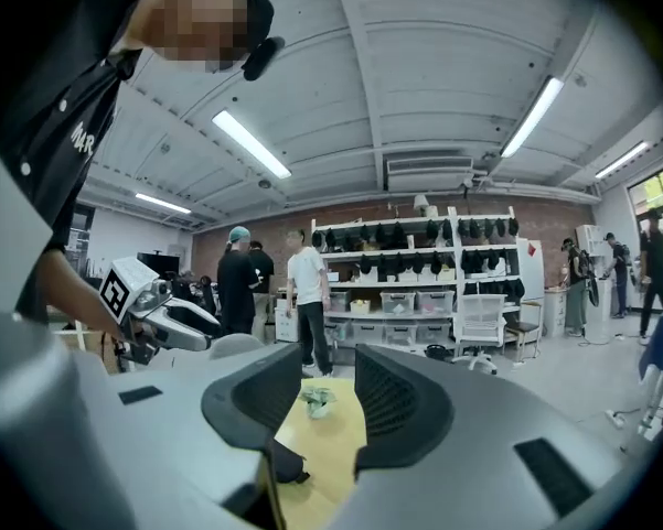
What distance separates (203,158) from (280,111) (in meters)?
1.504

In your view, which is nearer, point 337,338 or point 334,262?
point 337,338

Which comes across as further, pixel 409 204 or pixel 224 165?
pixel 409 204

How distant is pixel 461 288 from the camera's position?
6.193 ft

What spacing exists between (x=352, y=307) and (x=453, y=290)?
1.448 meters

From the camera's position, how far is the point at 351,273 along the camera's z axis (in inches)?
107.94

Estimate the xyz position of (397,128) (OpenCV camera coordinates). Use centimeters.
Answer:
(86.4, -176.6, 171.4)

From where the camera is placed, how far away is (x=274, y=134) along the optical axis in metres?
1.786

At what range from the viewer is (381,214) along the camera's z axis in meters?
2.931

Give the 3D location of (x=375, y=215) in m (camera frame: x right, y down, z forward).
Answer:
(0.818, -0.918, 2.959)

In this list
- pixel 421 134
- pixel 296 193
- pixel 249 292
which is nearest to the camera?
pixel 249 292

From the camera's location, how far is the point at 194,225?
14.018 ft

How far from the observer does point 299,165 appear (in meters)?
2.297

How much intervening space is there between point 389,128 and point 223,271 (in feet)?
8.344

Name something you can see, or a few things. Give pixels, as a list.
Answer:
- case (285,465)

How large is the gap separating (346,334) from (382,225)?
163.7 centimetres

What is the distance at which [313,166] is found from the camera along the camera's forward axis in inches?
100.00

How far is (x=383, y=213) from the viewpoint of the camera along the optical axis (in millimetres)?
2924
